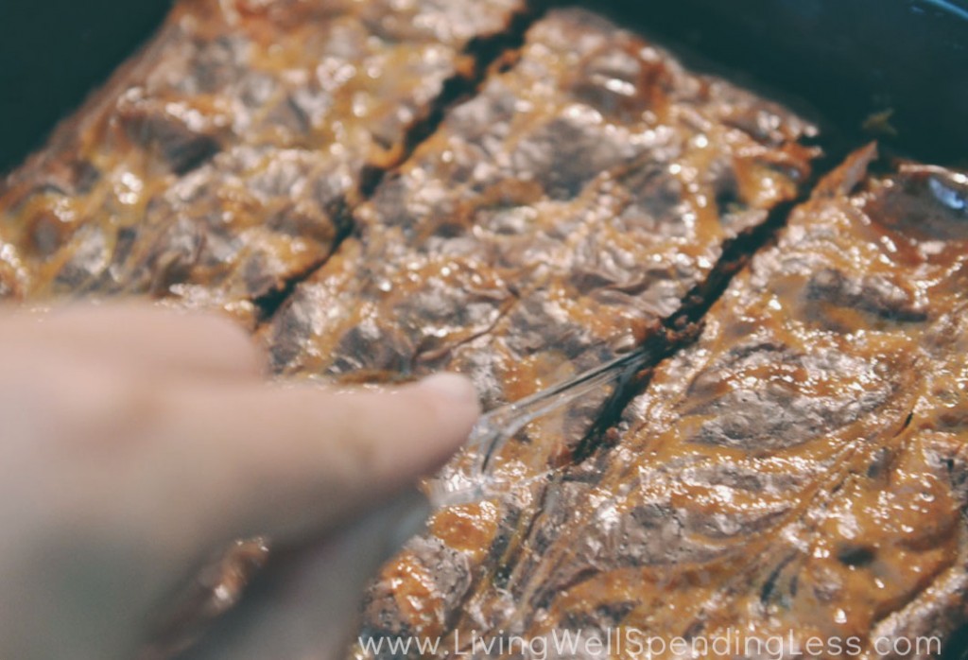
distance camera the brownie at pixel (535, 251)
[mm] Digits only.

250

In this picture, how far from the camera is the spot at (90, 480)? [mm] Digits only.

142

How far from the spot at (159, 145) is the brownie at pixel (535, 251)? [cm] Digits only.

8.1

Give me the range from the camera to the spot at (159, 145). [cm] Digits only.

27.1

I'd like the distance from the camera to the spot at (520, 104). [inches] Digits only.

10.6

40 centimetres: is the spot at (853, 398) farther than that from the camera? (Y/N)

N

